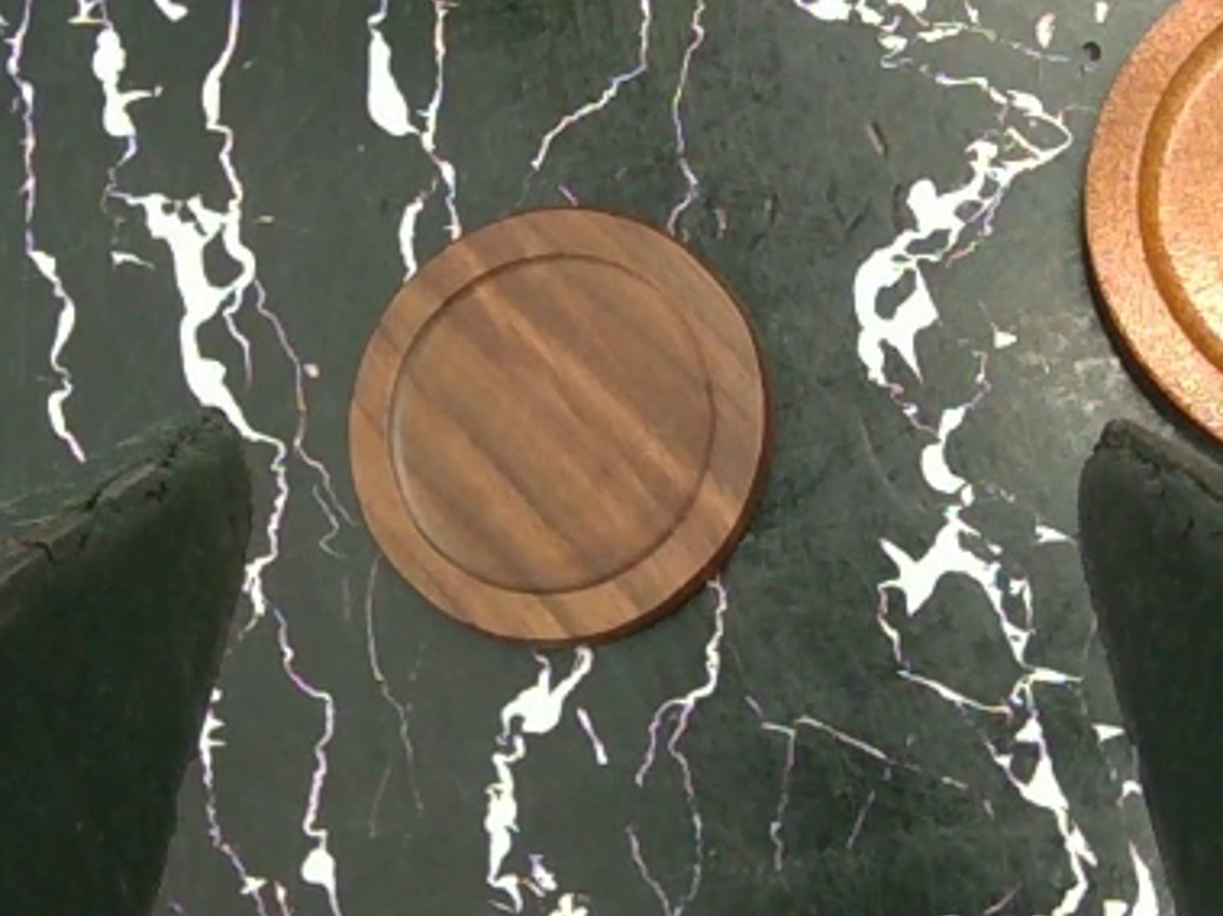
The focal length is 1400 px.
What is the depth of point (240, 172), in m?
0.322
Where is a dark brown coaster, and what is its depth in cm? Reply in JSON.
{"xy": [559, 420], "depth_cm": 28.5}
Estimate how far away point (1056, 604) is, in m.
0.261
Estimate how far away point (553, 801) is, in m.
0.274
